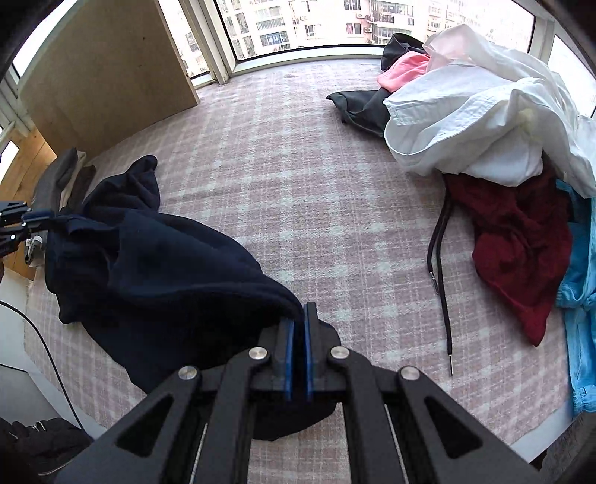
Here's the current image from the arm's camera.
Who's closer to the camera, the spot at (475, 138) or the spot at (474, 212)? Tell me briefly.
Pretty sure it's the spot at (475, 138).
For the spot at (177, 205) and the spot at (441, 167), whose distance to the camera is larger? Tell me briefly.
The spot at (177, 205) is farther.
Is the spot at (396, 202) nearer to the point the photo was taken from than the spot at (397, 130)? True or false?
False.
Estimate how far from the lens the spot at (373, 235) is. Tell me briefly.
Somewhere near 208 millimetres.
